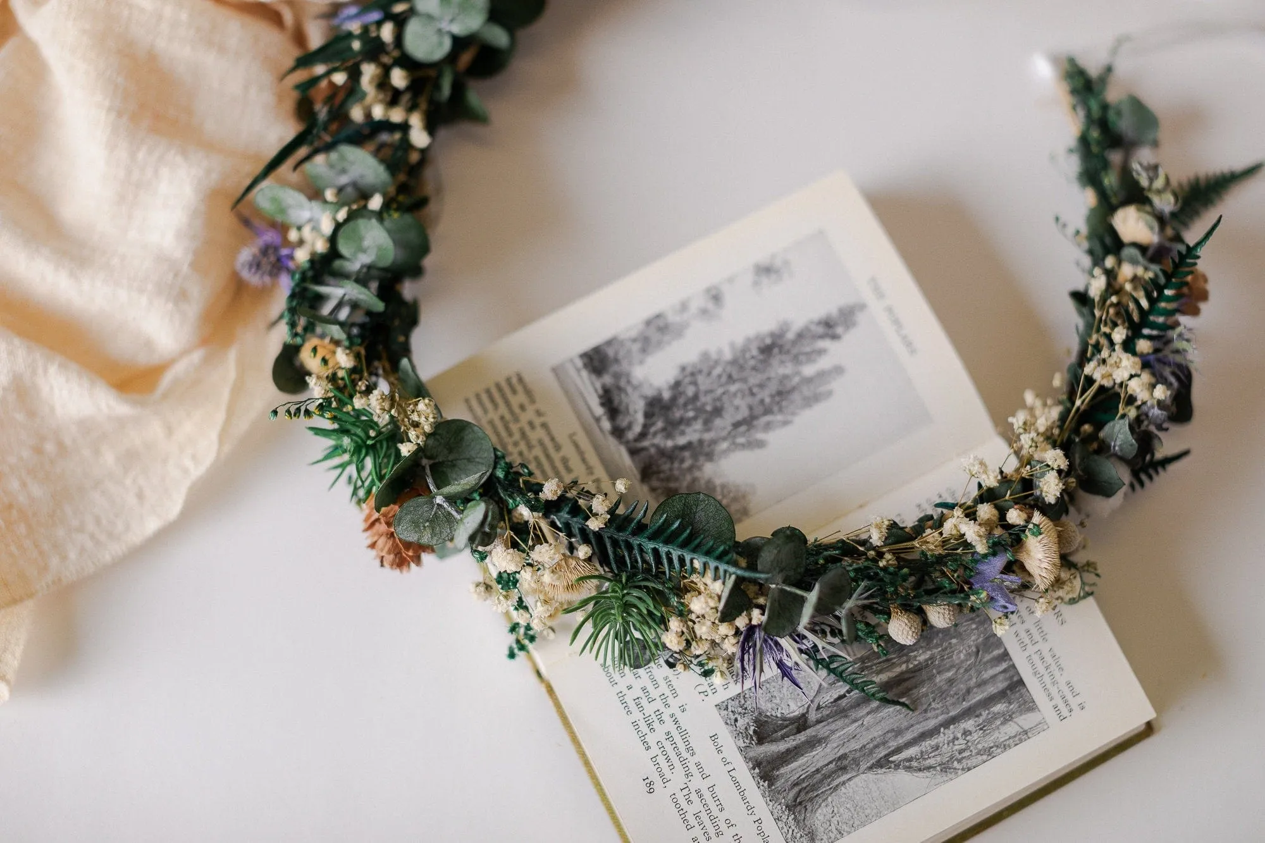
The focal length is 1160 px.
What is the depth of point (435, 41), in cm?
36.5
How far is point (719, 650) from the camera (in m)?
0.325
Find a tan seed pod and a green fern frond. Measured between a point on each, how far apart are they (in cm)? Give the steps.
Tan seed pod: pixel (1041, 552), depth ≈ 31.6 cm
Green fern frond: pixel (647, 544), depth ≈ 31.1 cm
Difference in the image plane ≈ 10.7 cm
Depth difference = 31.6 - 31.1 = 0.5 cm
Straight-line distance = sqrt(difference in the image plane^2 + depth difference^2) = sqrt(10.7^2 + 0.5^2) = 10.7 cm
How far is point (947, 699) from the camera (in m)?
0.345
